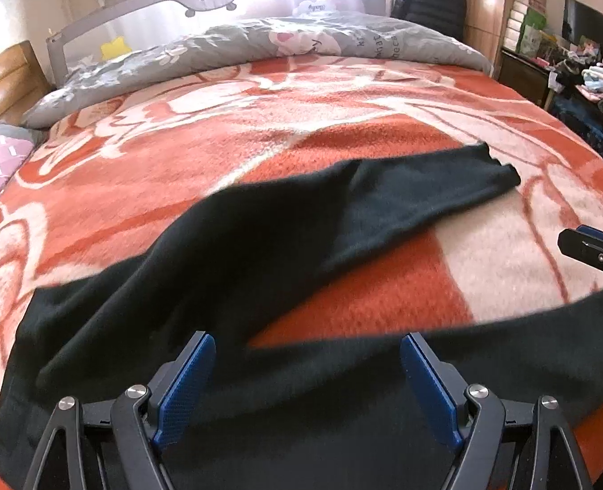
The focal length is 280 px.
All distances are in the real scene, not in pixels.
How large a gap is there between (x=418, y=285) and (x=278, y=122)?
0.380m

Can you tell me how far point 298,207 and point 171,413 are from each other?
0.216 m

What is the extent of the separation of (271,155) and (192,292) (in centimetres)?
25.6

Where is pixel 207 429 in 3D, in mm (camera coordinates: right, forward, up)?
(-65, 150, -124)

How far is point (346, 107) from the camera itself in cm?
49.6

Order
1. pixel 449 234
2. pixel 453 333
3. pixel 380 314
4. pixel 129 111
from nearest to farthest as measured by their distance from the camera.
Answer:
pixel 453 333, pixel 380 314, pixel 449 234, pixel 129 111

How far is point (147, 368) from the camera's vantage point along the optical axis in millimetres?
182

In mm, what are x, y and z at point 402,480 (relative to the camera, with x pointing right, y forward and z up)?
(66, 121, -152)

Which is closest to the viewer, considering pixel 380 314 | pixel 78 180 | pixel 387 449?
pixel 387 449

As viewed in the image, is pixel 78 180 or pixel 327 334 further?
pixel 78 180

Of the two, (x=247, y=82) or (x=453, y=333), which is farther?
(x=247, y=82)

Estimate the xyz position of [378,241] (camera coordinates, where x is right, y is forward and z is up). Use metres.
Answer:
(0.071, 0.247, 0.004)

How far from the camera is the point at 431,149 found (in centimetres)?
39.1

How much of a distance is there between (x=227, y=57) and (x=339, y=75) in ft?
1.240

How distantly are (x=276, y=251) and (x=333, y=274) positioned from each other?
55mm

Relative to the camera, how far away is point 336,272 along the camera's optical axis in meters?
0.233

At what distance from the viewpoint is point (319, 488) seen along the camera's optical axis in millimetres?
124

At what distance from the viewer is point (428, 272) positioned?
0.765 ft

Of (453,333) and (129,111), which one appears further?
(129,111)

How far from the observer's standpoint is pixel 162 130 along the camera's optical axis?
0.506 m

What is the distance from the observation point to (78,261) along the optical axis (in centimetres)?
29.8

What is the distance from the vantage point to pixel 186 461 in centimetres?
13.5

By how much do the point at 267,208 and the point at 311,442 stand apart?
191mm
